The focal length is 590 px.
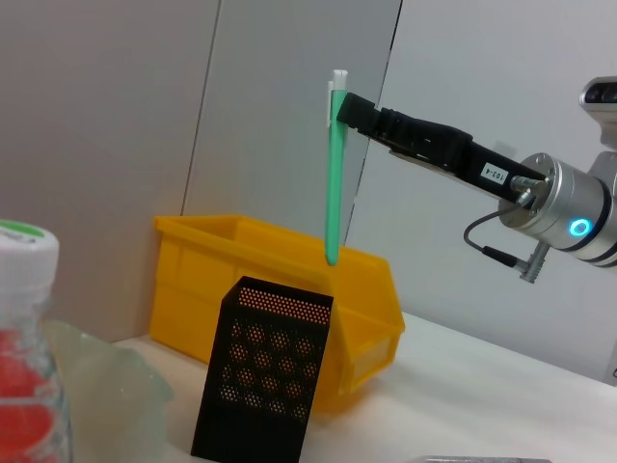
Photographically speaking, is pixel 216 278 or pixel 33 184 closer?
pixel 33 184

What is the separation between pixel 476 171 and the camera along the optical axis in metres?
0.422

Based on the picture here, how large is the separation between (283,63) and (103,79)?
24.9 centimetres

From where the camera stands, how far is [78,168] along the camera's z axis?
0.458 meters

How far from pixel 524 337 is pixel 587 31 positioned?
421mm

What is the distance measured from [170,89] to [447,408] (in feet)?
1.293

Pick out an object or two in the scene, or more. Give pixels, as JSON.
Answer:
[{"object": "long green stick", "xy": [333, 174]}]

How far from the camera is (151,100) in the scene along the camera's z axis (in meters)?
0.503

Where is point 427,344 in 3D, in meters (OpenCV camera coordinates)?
(0.161, 0.143, 0.756)

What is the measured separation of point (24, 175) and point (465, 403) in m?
0.451

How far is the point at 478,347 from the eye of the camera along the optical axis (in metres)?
0.794

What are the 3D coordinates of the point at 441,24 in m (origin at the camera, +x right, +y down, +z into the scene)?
(0.200, -0.301, 0.852)

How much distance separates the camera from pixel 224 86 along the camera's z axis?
57.9cm

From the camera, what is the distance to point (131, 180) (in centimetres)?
50.9

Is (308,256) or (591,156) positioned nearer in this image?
(308,256)

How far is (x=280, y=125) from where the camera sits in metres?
0.684

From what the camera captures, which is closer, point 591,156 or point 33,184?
point 33,184

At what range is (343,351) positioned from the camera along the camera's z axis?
1.502 ft
